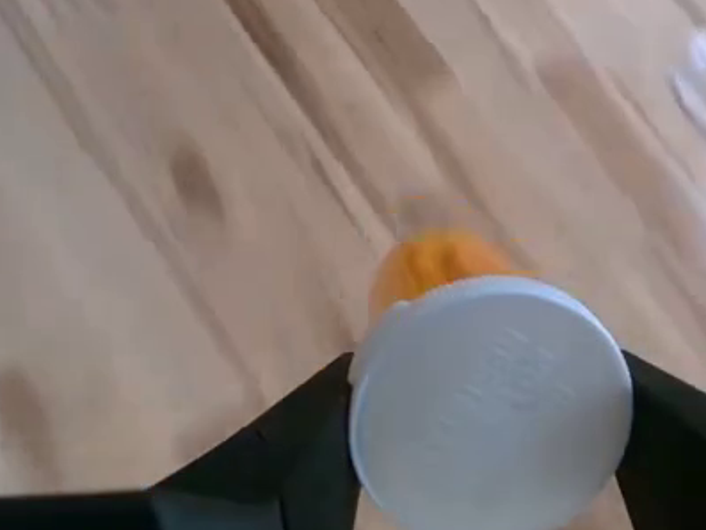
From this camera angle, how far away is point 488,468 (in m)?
0.085

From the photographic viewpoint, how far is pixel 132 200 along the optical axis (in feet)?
0.918

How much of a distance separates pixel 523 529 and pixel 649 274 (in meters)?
0.242

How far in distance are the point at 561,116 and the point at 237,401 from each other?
229 millimetres

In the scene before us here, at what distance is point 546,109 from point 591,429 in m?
0.271

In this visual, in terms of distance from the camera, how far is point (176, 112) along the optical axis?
0.976 ft

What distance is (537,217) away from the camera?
11.55 inches

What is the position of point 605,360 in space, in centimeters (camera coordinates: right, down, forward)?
(3.8, 1.4, 8.2)

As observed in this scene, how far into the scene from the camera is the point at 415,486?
0.086 m

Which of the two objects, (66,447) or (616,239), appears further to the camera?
(616,239)

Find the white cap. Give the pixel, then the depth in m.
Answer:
[489,408], 0.083 m

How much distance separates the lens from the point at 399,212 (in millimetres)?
288

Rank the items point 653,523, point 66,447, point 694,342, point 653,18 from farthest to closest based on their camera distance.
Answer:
point 653,18 → point 694,342 → point 66,447 → point 653,523

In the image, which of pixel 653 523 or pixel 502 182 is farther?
pixel 502 182

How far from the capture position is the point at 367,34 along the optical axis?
0.324 metres

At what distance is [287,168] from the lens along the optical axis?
292mm

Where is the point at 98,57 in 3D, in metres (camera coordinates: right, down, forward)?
(-0.123, -0.101, 0.304)

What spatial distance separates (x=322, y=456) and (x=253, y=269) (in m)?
0.203
